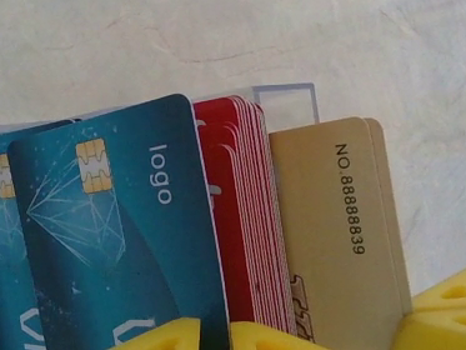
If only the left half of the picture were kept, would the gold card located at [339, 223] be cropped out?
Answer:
Yes.
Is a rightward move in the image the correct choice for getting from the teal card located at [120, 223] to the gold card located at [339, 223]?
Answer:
Yes.
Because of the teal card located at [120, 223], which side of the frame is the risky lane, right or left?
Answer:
Left.
